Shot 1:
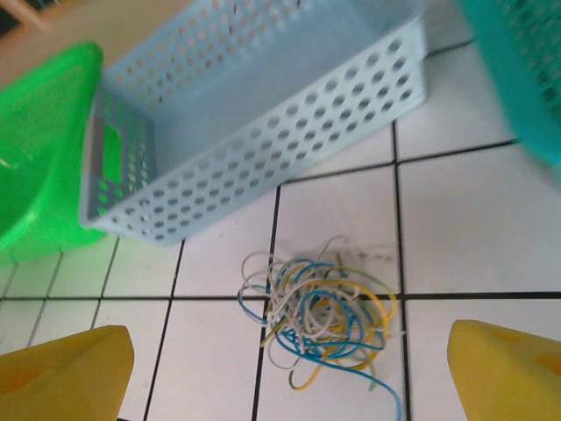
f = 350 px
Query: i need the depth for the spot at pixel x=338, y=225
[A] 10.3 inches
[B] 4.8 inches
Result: A
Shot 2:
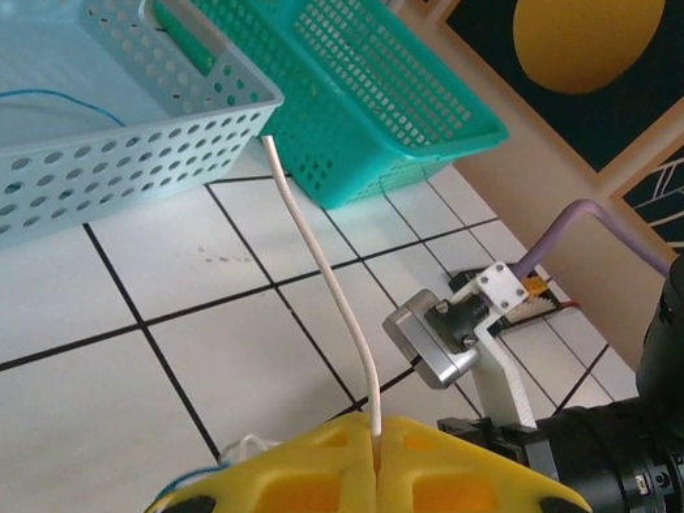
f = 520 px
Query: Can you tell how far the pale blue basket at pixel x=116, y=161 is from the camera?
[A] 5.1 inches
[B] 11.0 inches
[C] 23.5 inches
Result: B
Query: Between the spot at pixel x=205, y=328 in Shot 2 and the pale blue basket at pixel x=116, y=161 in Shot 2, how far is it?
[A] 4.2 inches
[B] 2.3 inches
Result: A
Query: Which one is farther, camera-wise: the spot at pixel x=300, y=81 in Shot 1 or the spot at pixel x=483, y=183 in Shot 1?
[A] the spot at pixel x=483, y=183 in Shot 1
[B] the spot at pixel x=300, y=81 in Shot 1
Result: B
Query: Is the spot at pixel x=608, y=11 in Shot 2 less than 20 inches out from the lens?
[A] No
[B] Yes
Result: A
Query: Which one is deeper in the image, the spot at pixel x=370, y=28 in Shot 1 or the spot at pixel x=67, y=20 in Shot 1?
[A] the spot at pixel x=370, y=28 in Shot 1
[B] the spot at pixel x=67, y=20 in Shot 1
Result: B
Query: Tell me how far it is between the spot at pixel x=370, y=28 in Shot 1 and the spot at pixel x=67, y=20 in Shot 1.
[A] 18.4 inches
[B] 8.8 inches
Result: A
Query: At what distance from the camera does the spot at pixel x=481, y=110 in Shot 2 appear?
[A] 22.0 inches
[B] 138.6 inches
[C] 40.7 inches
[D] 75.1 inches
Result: A
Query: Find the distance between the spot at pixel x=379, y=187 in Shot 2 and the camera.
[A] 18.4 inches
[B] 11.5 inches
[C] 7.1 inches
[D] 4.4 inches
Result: A
